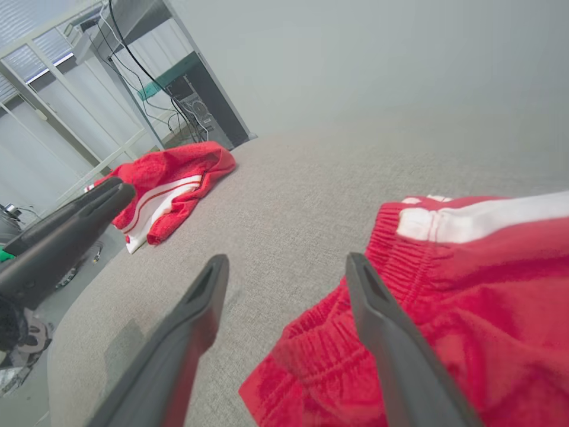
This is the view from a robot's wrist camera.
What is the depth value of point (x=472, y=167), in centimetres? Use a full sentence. From the lens, point (x=472, y=167) is about 20.5 centimetres away.
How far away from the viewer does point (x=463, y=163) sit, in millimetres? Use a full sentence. Seen from the camera, point (x=463, y=163) lies at a depth of 213 millimetres.
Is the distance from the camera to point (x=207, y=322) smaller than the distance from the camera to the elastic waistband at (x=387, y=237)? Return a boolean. True
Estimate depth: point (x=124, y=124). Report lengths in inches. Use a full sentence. Point (x=124, y=124) has a depth from the camera of 95.8 inches.
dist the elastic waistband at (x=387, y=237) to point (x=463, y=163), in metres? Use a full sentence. The Euclidean distance from the elastic waistband at (x=387, y=237) to point (x=463, y=163) measures 0.119 metres.
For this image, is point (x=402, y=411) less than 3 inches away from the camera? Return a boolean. True
